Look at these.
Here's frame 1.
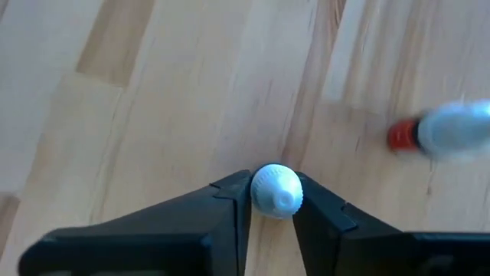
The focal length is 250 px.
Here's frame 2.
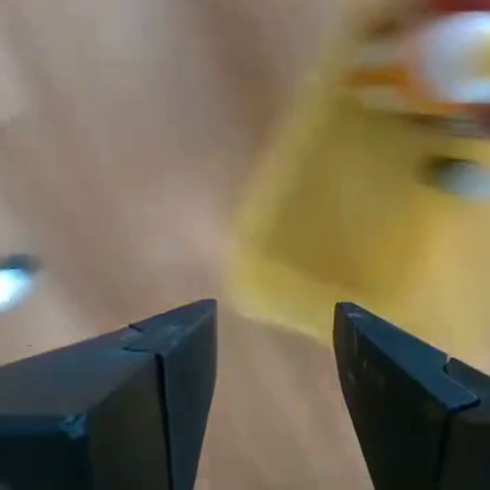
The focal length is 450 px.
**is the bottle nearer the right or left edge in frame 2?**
Right

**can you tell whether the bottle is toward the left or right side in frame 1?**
Right

